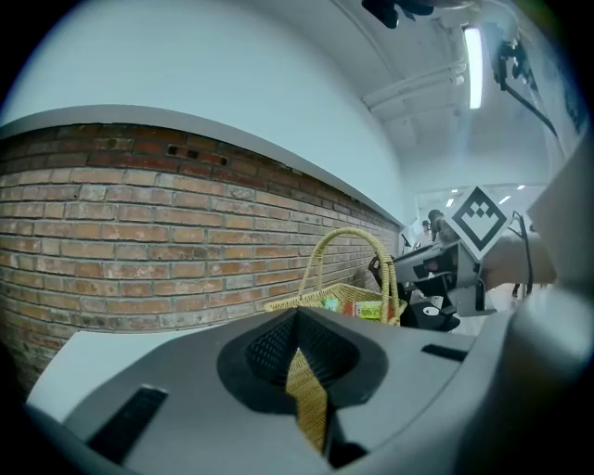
Which has the larger depth value, pixel (x=354, y=160) or pixel (x=284, y=249)?
Answer:
Pixel (x=354, y=160).
How far is it from pixel (x=354, y=160) over to pixel (x=335, y=185)? Roughly is fine.
Answer:
About 275 mm.
Estimate the camera's range to pixel (x=399, y=218). Roughly is fine.
Answer:
About 1931 mm.
